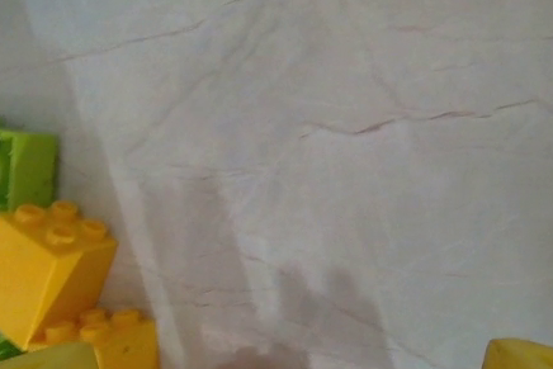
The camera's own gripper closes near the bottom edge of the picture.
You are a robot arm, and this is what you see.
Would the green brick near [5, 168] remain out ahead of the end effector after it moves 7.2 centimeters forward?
Yes
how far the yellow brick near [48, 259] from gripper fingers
10.9 centimeters
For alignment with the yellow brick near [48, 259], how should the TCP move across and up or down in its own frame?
8.0 centimeters left, then 2.6 centimeters down
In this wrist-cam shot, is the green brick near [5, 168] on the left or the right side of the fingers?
Left
